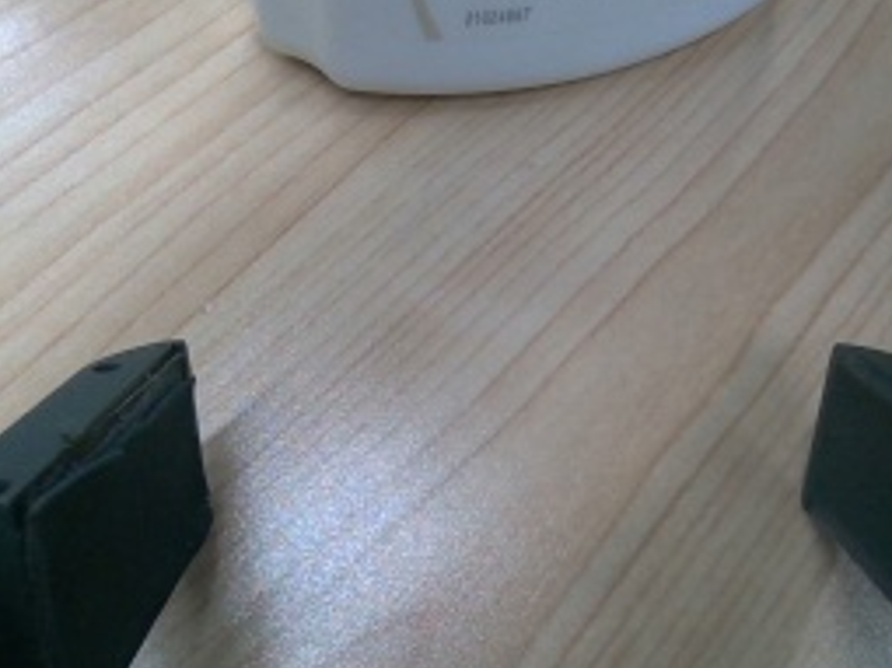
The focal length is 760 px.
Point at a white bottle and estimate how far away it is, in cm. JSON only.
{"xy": [400, 36], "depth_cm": 12.1}
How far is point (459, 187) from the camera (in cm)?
12.3
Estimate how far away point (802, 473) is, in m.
0.105
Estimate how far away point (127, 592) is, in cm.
7.6
